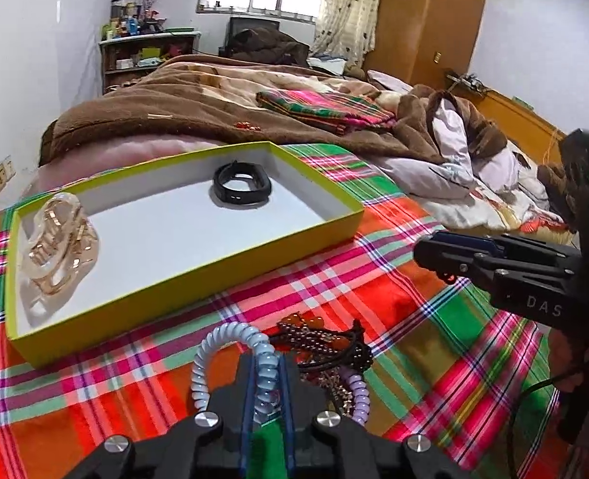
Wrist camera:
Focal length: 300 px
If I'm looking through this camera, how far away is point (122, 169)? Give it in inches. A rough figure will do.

Point (122, 169) sits about 9 in away.

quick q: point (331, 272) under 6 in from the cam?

no

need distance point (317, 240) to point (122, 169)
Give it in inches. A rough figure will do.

Around 7 in.

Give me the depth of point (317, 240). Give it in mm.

That's 229 mm.

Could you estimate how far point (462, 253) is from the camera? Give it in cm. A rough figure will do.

16 cm from the camera.

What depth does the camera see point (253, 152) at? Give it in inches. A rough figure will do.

The camera is 13 in from point (253, 152).

